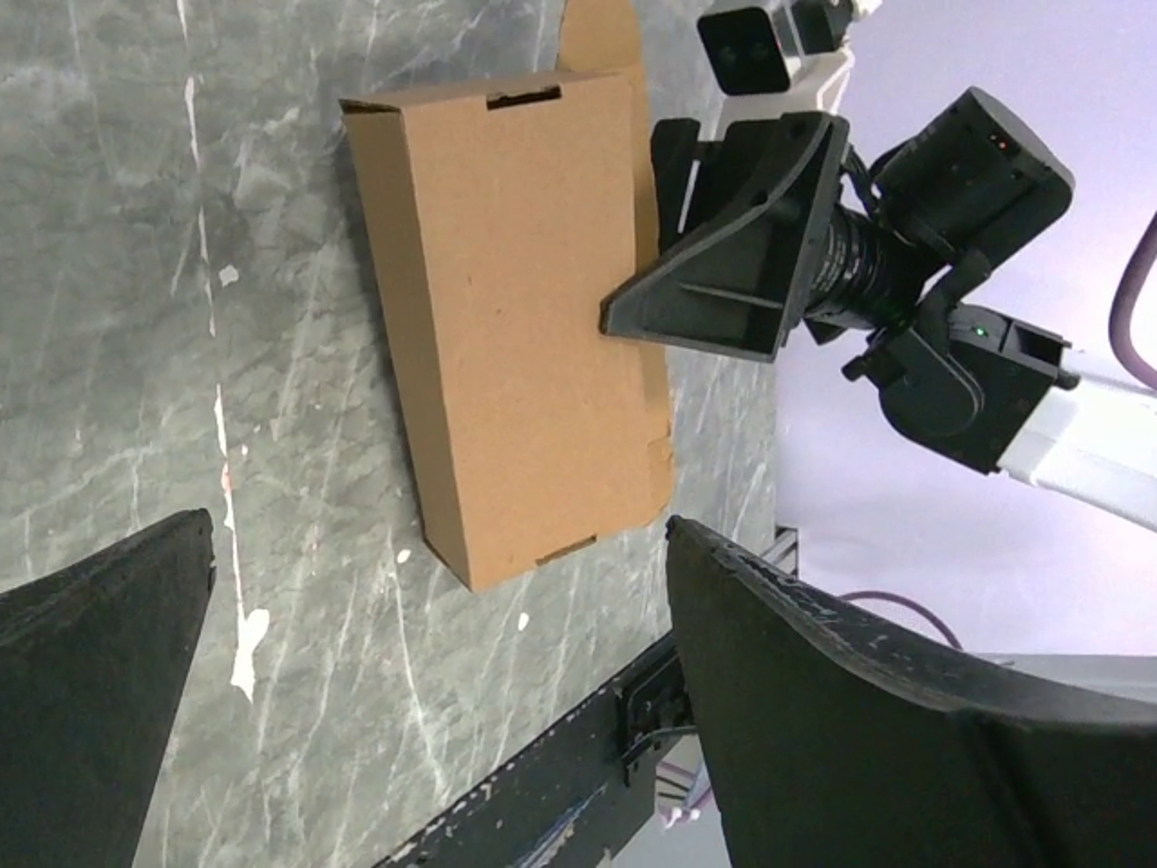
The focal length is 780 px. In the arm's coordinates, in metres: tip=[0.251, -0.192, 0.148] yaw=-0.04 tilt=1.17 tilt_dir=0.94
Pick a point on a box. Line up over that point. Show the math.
Box: pixel (517, 308)
Going straight down, the gripper lands at: (87, 489)
Gap right in the picture: about 0.126 m
Gap up in the picture: about 0.063 m
Picture right, in the arm's axes = (cos(yaw), sin(yaw)) = (cos(-0.04), sin(-0.04)) = (0.999, -0.040)
Picture up, in the arm's axes = (-sin(yaw), cos(yaw)) = (0.040, 0.999)
Move = gap right * picture right + gap up * picture up = 0.126 * (0.999, -0.040) + 0.063 * (0.040, 0.999) = (0.128, 0.058) m
New position = tip + move = (0.251, -0.192) + (0.128, 0.058) = (0.379, -0.134) m
Length of the move = sqrt(0.128^2 + 0.058^2) = 0.141 m
Lined up to begin with (within 0.02 m)? 0.141 >= 0.02, so no
